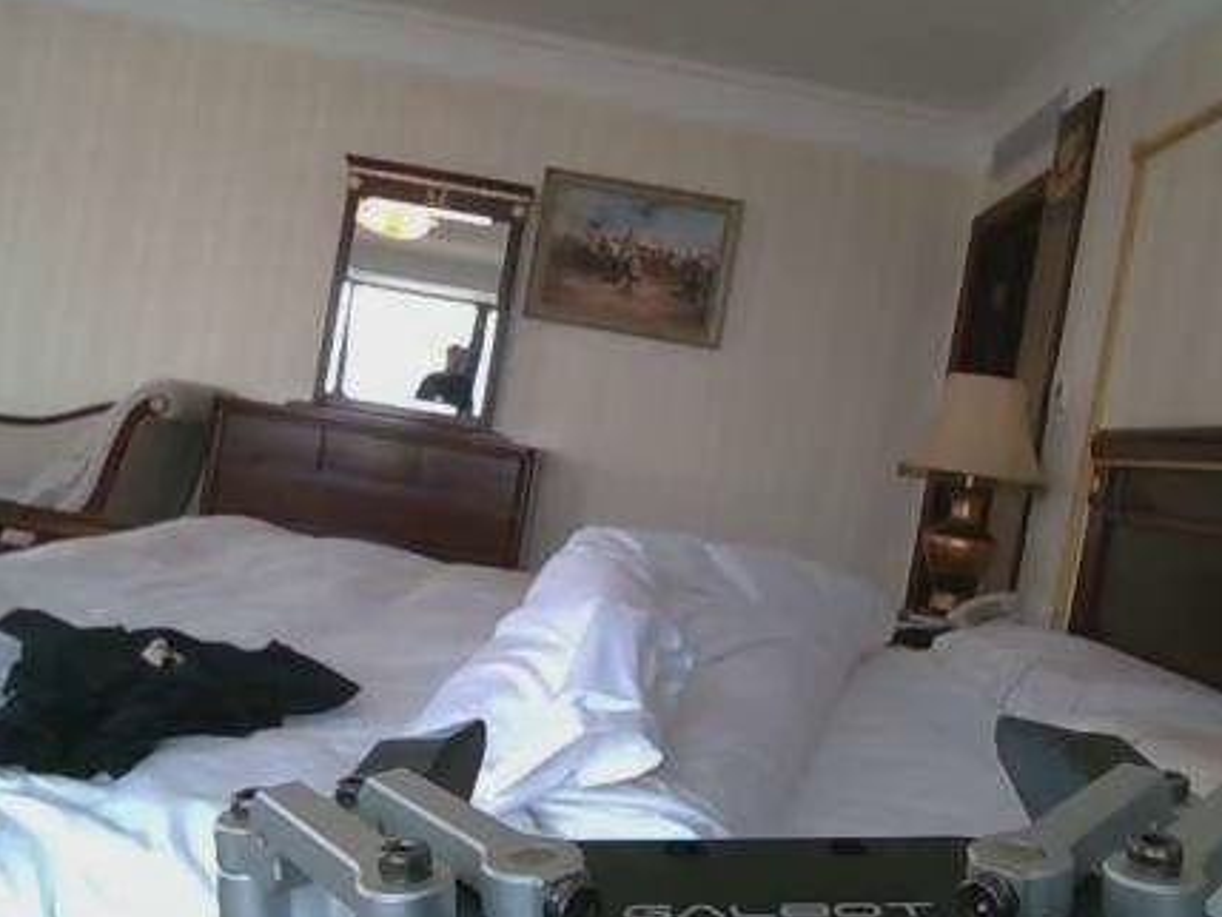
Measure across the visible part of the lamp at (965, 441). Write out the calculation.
Physical size ≈ 56.7 cm
Edges: (954, 374), (987, 567)
Apparent size = √((987 − 954)² + (567 − 374)²) = 196 px
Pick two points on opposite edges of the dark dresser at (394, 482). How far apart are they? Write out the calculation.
Physical size ≈ 113.7 cm
Edges: (209, 452), (529, 505)
Apparent size = √((529 − 209)² + (505 − 452)²) = 324 px
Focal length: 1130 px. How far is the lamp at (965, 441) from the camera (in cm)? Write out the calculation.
Distance = focal length × physical size / apparent size = 1130 × 56.7 / 196 = 326.9 cm
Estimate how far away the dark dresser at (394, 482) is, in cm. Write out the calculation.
Distance = focal length × physical size / apparent size = 1130 × 113.7 / 324 = 396.5 cm
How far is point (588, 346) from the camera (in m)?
4.443
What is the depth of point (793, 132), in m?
4.461
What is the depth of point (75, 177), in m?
4.295
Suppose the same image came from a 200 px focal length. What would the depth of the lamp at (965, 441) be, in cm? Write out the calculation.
Distance = focal length × physical size / apparent size = 200 × 56.7 / 196 = 57.9 cm
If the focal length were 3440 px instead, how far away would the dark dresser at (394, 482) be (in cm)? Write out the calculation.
Distance = focal length × physical size / apparent size = 3440 × 113.7 / 324 = 1207.2 cm
